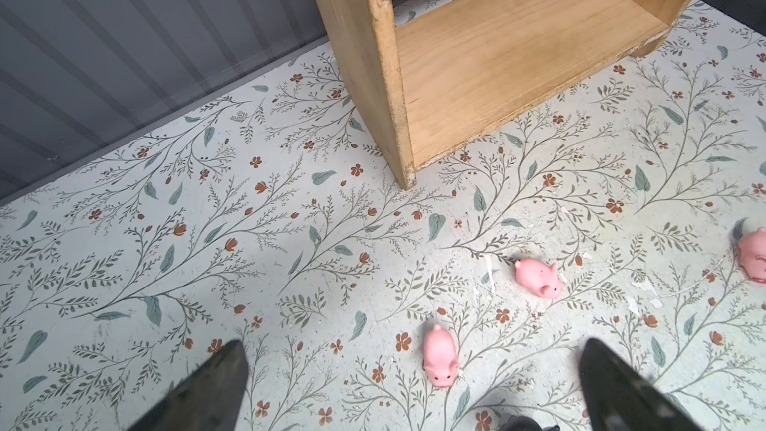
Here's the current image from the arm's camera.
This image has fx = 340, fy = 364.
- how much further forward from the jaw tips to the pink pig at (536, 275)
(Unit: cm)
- 19.3 centimeters.
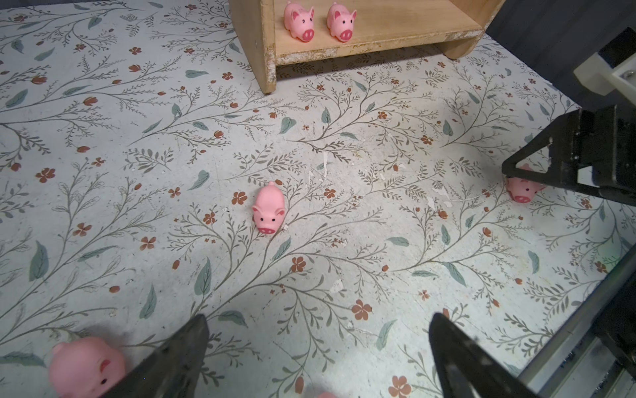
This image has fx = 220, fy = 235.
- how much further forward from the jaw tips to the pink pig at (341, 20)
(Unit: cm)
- 29.3 centimeters.
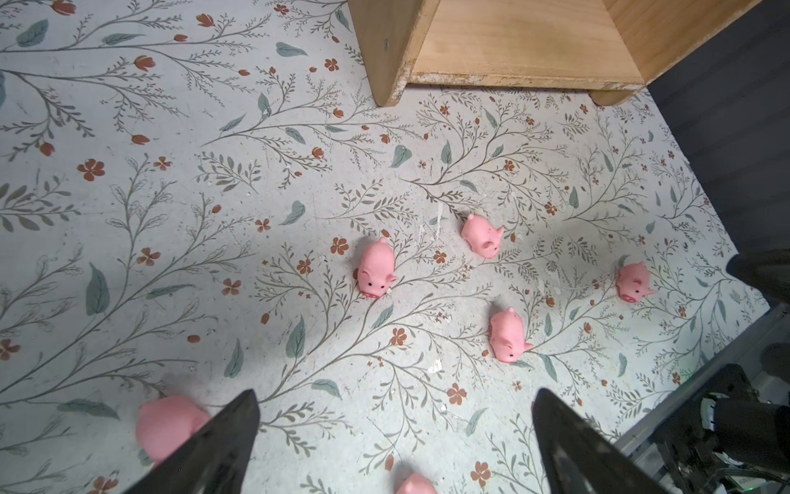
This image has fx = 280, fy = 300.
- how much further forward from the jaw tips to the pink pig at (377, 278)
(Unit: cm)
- 14.1 centimeters.
